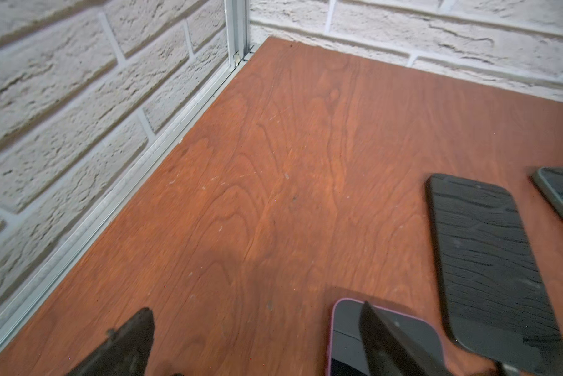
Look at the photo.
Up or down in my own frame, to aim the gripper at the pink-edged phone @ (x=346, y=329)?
Down.

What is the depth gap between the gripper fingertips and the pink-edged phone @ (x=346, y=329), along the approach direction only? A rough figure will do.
3 cm.

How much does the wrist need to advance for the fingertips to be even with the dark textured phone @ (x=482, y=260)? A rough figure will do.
7 cm.

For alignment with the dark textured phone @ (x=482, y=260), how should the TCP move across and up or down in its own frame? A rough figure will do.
18 cm right and 4 cm down.

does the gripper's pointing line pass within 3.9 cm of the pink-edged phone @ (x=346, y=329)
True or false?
False.

